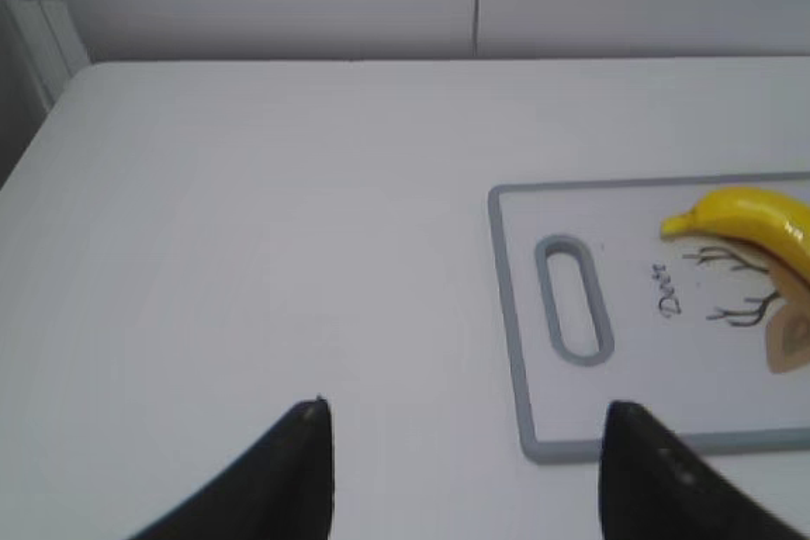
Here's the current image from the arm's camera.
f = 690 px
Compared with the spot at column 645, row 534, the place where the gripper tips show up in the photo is higher.
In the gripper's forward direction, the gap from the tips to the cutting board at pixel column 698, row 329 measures 303 millimetres.
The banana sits 417 millimetres from the gripper's fingertips.
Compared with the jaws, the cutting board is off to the right.
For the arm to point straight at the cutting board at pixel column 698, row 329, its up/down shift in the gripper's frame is 118 millimetres down.
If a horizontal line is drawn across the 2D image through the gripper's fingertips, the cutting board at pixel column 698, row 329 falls above it.
